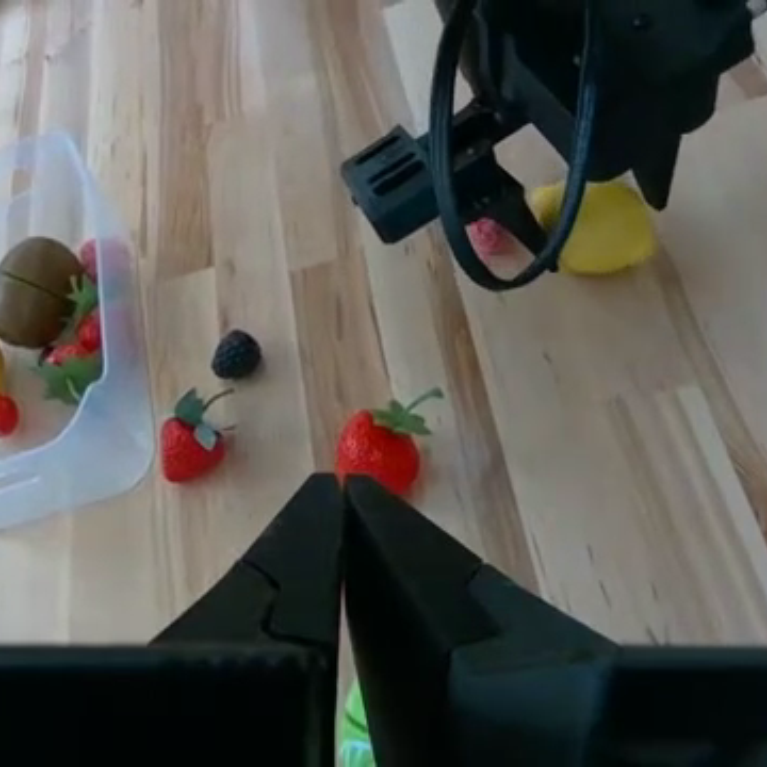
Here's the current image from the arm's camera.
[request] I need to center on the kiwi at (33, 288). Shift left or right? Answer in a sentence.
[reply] For alignment with the kiwi at (33, 288), the direction of travel is left.
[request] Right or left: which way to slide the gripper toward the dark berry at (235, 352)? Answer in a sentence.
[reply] The dark berry at (235, 352) lies to the gripper's left.
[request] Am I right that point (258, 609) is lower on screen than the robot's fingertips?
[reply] Yes.
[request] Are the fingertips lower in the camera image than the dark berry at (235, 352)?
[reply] Yes.
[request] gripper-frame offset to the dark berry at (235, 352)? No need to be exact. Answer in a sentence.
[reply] Measured from the fingertips in the gripper frame, the dark berry at (235, 352) lies 4cm left, 5cm down and 24cm forward.
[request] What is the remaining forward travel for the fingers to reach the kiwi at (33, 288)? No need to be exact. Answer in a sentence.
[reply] For the fingertips to be even with the kiwi at (33, 288), the arm must advance 28cm.
